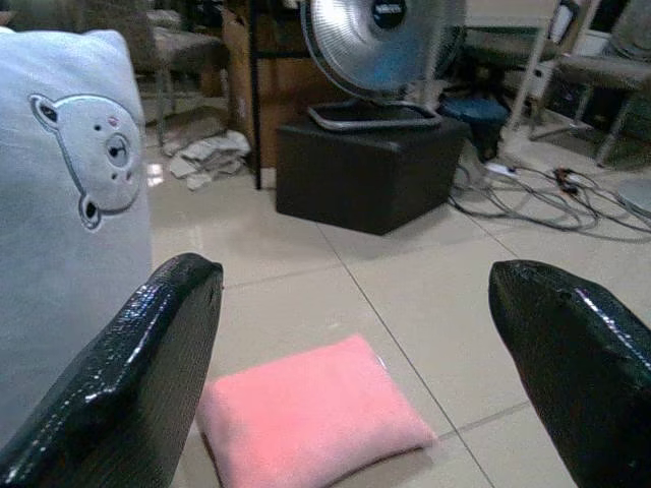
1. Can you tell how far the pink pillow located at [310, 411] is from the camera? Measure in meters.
0.665 meters.
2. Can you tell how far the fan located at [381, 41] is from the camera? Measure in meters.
1.105 meters.
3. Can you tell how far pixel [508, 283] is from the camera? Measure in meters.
0.096 meters.
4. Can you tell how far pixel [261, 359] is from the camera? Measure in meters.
0.866 meters.
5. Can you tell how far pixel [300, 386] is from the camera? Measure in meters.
0.697 meters.
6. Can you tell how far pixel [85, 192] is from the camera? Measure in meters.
0.259 meters.
